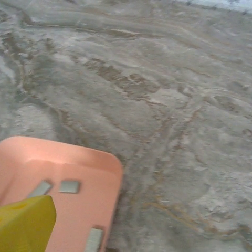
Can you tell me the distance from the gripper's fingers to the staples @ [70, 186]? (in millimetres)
165 mm.
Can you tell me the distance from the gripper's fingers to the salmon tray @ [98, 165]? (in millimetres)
152 mm.
